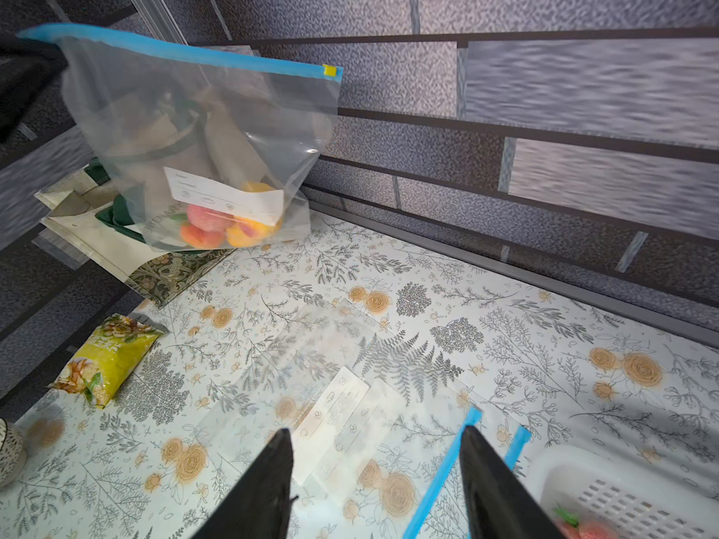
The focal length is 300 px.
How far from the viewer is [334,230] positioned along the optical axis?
2.104 feet

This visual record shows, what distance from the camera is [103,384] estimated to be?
0.507 metres

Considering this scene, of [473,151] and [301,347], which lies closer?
[473,151]

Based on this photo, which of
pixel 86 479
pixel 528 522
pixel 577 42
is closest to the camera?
pixel 528 522

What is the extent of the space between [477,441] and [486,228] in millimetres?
475

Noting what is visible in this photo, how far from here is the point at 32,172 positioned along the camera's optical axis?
523 mm

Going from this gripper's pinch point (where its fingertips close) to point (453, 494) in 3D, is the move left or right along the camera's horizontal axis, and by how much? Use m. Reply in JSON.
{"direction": "right", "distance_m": 0.103}

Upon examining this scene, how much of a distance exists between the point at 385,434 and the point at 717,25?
48.7cm

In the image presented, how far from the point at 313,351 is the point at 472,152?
14.56 inches

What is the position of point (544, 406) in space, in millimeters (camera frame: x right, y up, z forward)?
(231, -160, 365)

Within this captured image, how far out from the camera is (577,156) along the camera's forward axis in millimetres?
354

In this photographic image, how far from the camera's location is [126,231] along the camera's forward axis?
0.482 metres

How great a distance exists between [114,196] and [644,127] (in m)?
0.729

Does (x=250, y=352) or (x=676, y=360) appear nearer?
(x=676, y=360)

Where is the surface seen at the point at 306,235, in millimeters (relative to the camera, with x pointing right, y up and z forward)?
(-110, 67, 649)

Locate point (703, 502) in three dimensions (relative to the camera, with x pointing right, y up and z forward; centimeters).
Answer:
(26.2, -16.5, 21.6)

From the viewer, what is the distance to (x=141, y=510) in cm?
41.3

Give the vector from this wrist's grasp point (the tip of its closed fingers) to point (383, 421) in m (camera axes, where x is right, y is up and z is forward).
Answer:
(0.029, -0.138, 0.306)

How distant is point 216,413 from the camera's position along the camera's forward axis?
0.467 meters

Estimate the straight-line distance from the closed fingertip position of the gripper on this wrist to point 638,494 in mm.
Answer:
285

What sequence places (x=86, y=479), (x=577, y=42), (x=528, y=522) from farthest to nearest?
(x=86, y=479)
(x=577, y=42)
(x=528, y=522)

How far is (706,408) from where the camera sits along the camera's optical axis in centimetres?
32.3

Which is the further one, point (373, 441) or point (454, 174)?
point (454, 174)

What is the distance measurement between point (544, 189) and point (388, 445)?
382mm

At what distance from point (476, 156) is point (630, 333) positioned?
11.98 inches

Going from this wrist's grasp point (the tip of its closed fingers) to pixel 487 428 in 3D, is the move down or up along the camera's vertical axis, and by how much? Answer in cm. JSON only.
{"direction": "down", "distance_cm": 13.3}

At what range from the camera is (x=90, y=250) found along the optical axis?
0.514 metres
